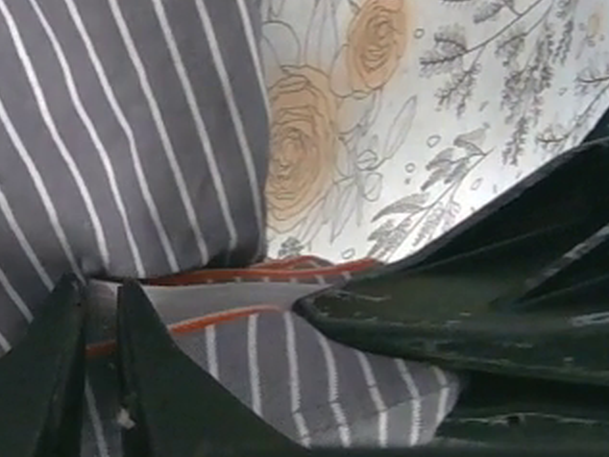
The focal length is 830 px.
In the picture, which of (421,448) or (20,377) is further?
(20,377)

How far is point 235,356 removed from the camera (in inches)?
6.05

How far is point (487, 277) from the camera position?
17.7cm

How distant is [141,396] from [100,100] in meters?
0.069

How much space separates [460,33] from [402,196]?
2.05 inches

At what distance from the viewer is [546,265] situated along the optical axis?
7.04 inches

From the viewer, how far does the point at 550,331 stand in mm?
155

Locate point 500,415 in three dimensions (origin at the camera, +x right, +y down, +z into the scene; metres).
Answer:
(0.034, 0.034, 0.163)

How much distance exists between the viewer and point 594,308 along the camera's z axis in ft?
0.541

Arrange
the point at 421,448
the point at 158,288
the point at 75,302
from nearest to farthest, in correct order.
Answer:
the point at 421,448
the point at 75,302
the point at 158,288

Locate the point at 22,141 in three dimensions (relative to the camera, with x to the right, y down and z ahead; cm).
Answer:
(-4.7, -1.5, 13.3)

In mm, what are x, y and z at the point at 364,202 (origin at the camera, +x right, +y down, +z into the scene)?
(16, -8, 247)

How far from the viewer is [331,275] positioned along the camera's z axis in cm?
19.1

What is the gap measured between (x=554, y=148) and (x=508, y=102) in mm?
49

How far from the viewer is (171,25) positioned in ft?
0.484

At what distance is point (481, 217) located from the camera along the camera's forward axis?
18.7 centimetres

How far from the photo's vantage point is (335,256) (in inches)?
9.57

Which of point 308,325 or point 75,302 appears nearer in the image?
point 75,302

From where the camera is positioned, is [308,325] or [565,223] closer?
[308,325]

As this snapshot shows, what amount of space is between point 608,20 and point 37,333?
11.63 inches

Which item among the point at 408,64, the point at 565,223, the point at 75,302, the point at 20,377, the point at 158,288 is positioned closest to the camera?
the point at 20,377

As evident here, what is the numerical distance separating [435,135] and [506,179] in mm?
57

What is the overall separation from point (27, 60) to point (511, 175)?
0.219 meters
